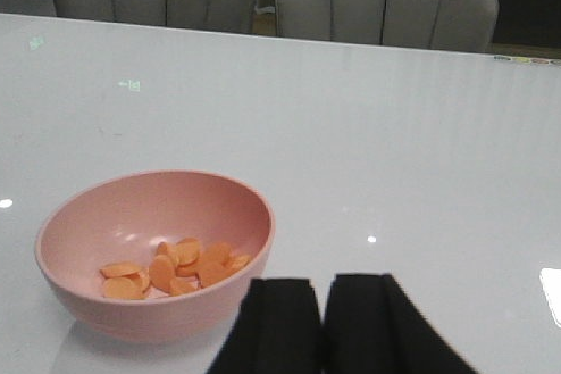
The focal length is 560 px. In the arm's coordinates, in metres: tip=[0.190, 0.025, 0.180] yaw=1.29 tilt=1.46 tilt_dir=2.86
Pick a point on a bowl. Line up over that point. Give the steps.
Bowl: pixel (116, 221)
Where the gripper would land: (323, 319)
Offset right in the picture ≈ -0.133 m
Offset up in the picture ≈ 0.227 m
Picture right, in the arm's axes = (cos(yaw), sin(yaw)) = (cos(1.29), sin(1.29)) = (0.277, 0.961)
Picture up, in the arm's axes = (-sin(yaw), cos(yaw)) = (-0.961, 0.277)
Move = offset right × picture right + offset up × picture up = -0.133 × (0.277, 0.961) + 0.227 × (-0.961, 0.277) = (-0.255, -0.065) m
Target = tip + move = (0.190, 0.025) + (-0.255, -0.065) = (-0.065, -0.040) m
Distance to move = √((-0.255)² + (-0.065)²) = 0.263 m
Lined up before moving (within 0.02 m)? 0.263 ≥ 0.02, so no
